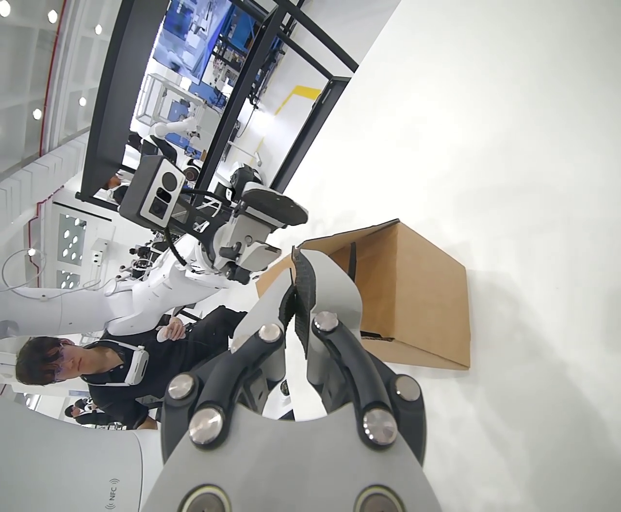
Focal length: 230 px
- What depth does the camera see point (x=459, y=118) at in centimetres? Number only.
= 23.2
- Tell me if point (x=342, y=494) is nearer to the camera than 2 centimetres.
= no
- Which is closer to where the photo was taken from, point (x=41, y=145) or point (x=125, y=440)?
= point (x=125, y=440)
- Which is farther from the spot the photo was taken from, point (x=520, y=72) or point (x=147, y=422)?
= point (x=147, y=422)
- Depth estimate for point (x=68, y=215), please. (Unit: centimetres) Number only.
= 406.6
